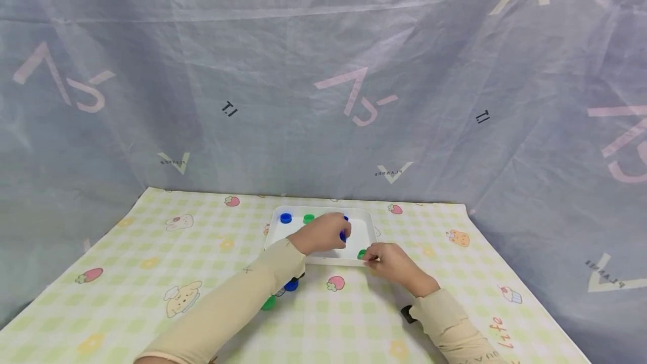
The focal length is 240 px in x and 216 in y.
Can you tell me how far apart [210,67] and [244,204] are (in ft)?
1.37

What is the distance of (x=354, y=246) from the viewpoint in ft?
2.02

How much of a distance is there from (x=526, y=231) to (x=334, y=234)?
1.705 ft

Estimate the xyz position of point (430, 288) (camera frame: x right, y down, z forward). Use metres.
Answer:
(0.188, 0.206, 0.417)

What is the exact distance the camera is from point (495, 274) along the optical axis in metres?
0.57

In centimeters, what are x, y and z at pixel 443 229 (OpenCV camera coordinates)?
(35.3, 15.4, 69.7)

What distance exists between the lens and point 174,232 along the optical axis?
2.037 ft

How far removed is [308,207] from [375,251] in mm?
297

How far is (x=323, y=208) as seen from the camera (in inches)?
29.05

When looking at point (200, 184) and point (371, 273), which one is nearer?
point (371, 273)

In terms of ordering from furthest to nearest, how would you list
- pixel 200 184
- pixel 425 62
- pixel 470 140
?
1. pixel 200 184
2. pixel 470 140
3. pixel 425 62

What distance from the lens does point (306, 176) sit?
0.71 meters

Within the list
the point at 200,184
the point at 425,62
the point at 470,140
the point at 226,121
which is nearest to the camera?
the point at 425,62

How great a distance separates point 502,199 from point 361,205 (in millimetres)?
390

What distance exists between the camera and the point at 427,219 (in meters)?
0.73

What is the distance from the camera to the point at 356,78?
0.51m

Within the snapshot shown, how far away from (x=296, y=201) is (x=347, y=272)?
0.30m

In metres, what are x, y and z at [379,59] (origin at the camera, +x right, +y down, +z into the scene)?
(0.114, -0.275, 0.486)

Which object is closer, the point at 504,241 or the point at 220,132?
the point at 220,132

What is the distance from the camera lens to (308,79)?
50.6 cm

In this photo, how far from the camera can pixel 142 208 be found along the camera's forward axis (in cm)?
68.5

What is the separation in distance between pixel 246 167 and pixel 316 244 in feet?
1.17
